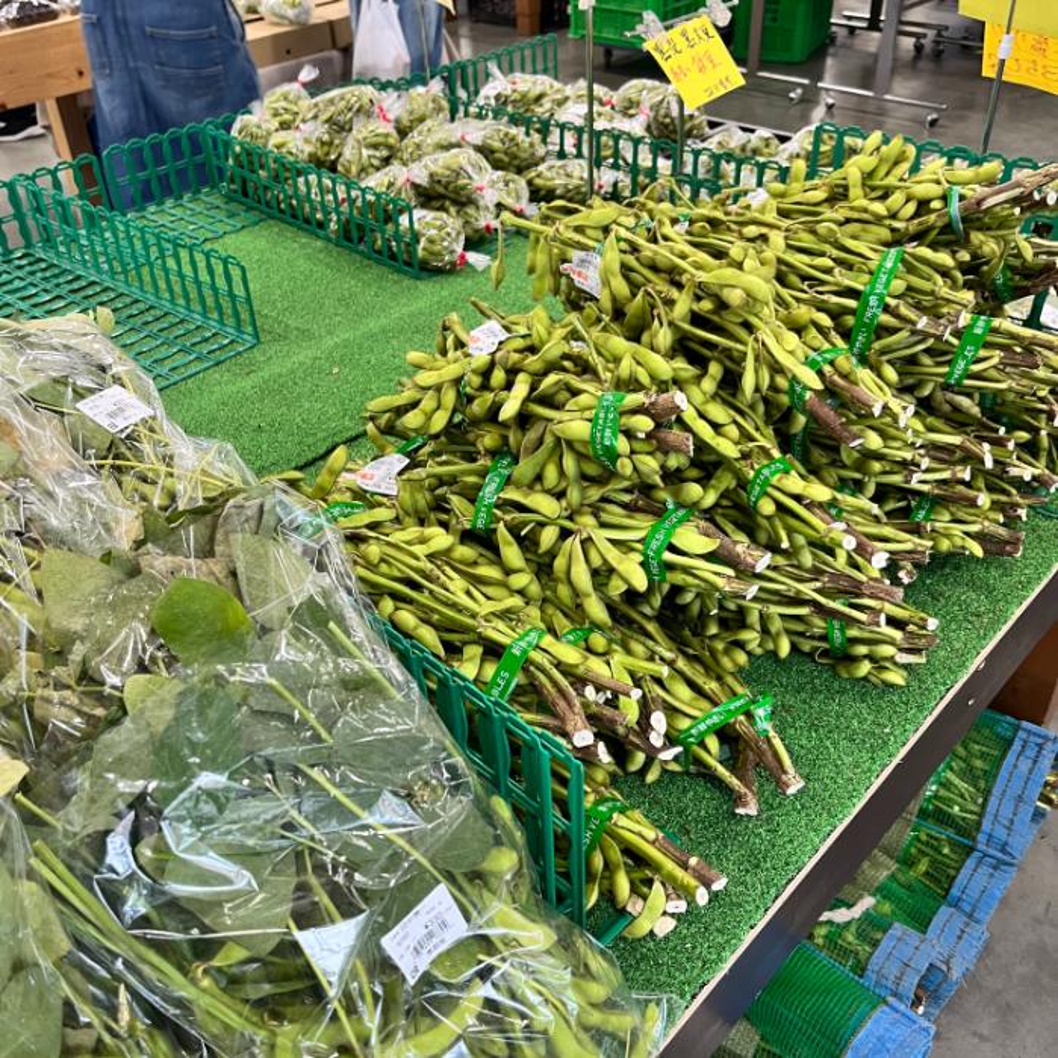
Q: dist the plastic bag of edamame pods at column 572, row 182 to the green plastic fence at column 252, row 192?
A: 0.57 m
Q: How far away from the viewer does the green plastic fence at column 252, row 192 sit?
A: 2.75 m
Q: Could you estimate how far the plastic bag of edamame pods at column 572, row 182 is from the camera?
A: 2.68 m
